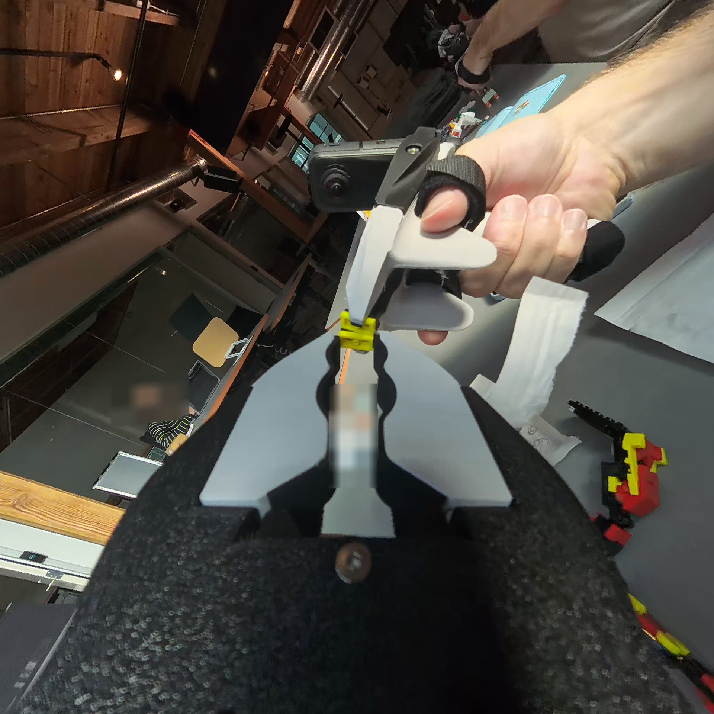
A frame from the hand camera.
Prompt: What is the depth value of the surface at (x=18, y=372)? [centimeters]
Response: 295.9

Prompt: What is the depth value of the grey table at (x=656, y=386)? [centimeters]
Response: 19.3

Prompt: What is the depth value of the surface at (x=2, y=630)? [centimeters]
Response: 151.4

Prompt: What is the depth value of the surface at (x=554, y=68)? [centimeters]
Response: 62.6

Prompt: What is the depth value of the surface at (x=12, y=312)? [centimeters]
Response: 313.6

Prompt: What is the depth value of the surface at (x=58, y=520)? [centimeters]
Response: 169.6

